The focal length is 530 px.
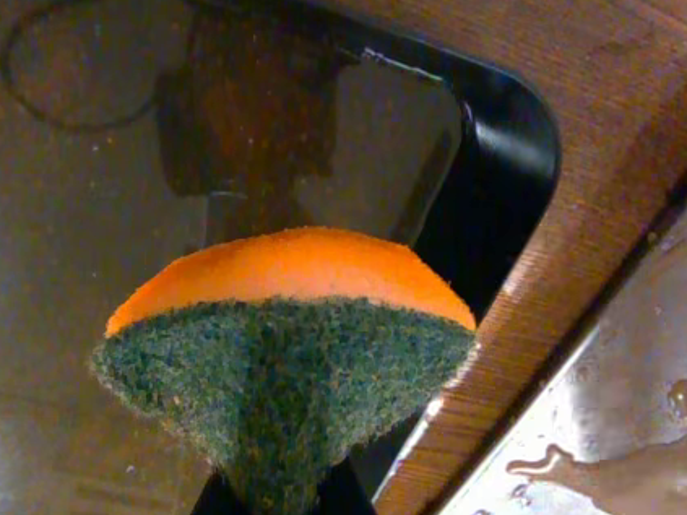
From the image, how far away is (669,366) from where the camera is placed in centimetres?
21.9

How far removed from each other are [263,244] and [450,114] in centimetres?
10.2

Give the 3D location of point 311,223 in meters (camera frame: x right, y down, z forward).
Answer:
(-0.011, -0.011, 0.167)

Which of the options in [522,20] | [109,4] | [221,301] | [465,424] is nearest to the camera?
[221,301]

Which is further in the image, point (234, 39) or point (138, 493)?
point (138, 493)

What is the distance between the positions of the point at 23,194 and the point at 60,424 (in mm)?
91

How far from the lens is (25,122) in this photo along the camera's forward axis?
14.0cm

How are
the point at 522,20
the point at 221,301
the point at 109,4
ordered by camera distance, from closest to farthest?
the point at 221,301
the point at 109,4
the point at 522,20

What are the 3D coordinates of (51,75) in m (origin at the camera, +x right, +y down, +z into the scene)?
(-0.080, -0.050, 0.136)

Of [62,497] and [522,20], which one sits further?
[62,497]

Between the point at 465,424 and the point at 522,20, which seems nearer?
the point at 522,20

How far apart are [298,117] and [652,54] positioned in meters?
0.10

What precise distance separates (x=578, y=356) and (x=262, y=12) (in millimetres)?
167

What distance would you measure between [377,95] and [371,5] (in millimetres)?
24

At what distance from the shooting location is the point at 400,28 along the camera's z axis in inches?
5.80

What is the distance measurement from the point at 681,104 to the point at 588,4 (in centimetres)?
4.5

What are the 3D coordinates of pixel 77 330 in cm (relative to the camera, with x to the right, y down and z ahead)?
(-9.1, 2.5, 17.0)

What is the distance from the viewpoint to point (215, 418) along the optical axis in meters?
0.07

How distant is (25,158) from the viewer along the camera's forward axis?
14.4 centimetres

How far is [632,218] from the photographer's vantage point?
7.33 inches

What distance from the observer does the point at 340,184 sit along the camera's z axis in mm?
163

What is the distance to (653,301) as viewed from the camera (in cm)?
20.3

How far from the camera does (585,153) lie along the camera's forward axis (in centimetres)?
17.3
